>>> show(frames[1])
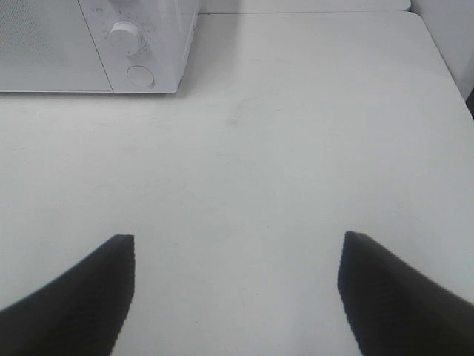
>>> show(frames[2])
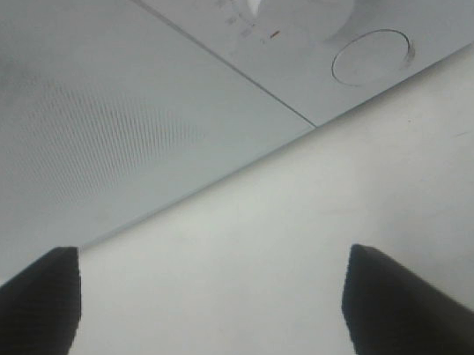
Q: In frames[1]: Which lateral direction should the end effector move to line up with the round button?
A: left
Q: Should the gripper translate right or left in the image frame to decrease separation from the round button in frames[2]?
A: right
